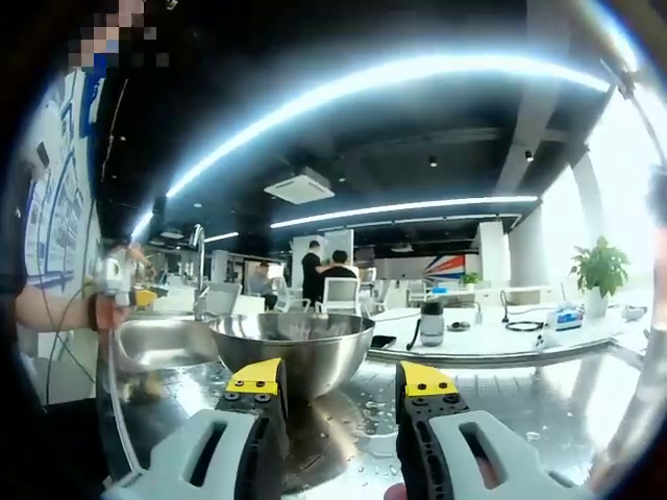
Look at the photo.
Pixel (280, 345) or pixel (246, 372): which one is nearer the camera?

pixel (246, 372)

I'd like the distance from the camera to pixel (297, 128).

225cm

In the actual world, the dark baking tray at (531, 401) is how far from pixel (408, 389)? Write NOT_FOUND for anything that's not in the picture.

NOT_FOUND

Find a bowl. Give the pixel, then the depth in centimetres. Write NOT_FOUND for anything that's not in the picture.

(295, 350), 16cm

